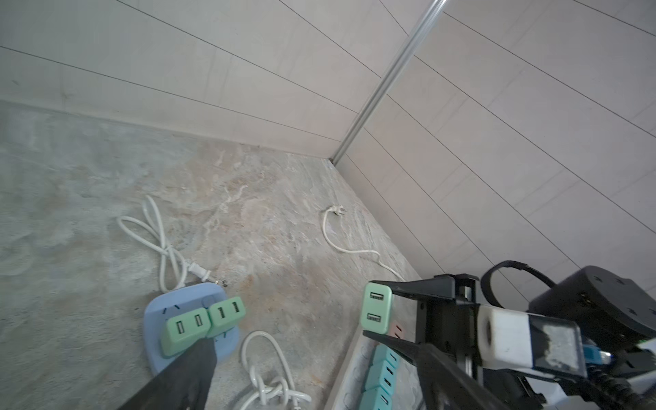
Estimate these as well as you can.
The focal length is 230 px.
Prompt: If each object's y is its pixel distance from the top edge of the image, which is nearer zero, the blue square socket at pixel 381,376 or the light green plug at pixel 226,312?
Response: the light green plug

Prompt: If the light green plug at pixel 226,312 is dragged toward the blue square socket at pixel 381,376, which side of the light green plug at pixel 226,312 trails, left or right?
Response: left

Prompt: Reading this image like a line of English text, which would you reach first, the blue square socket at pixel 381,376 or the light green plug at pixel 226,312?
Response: the light green plug

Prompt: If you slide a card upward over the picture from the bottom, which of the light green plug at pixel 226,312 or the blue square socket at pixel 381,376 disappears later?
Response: the light green plug

